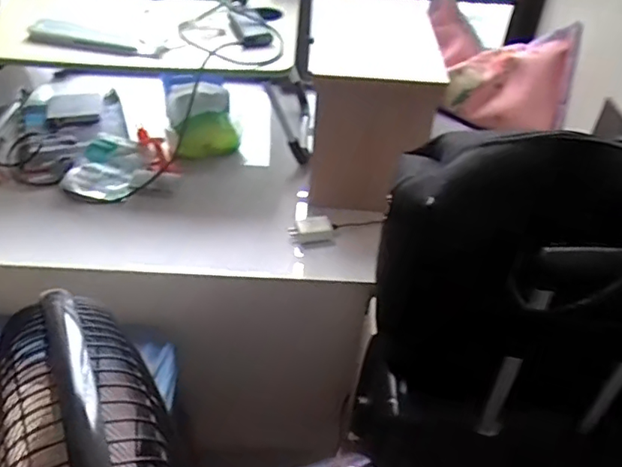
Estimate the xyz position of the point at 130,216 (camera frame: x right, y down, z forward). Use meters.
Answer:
(-0.337, -0.032, 1.072)

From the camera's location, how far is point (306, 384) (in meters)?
1.047

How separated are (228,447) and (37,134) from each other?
73.7cm

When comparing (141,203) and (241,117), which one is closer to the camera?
(141,203)

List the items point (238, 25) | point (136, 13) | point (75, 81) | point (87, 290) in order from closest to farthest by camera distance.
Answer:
point (87, 290) → point (238, 25) → point (136, 13) → point (75, 81)

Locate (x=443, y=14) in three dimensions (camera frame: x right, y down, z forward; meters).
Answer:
(0.291, -0.480, 1.256)

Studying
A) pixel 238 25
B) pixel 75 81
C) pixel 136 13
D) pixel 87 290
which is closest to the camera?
pixel 87 290

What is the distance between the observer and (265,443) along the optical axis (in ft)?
3.629

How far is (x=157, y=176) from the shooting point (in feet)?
3.498

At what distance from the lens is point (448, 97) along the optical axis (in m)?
1.306

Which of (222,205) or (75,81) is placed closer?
(222,205)

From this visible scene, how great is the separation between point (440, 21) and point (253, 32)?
1.632 feet

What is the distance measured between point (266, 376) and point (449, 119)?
0.674 m

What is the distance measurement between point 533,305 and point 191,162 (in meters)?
0.773

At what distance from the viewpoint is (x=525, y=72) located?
1164 mm

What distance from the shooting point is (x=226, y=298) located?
3.167ft

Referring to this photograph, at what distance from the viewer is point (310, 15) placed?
135.2 centimetres

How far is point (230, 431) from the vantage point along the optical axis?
110.0cm

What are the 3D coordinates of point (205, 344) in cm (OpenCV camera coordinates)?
(-18.8, 19.8, 101.8)

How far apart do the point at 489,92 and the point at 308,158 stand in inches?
15.83

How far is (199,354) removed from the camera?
1027 millimetres

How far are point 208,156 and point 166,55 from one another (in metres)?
0.249

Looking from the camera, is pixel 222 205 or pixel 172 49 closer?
pixel 172 49
